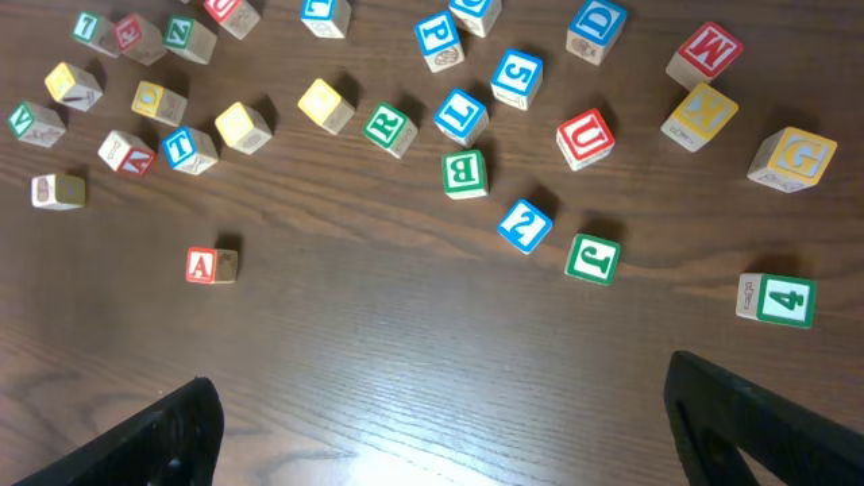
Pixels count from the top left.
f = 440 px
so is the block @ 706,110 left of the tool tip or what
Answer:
no
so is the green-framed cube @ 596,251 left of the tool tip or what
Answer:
no
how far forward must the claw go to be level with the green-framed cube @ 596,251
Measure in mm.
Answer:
201mm
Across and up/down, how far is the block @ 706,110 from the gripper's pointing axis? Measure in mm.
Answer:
right 185mm, then up 30mm
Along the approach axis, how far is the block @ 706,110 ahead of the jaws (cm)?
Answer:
23.0cm
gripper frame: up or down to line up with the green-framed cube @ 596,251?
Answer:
down
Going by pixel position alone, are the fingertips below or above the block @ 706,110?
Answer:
below
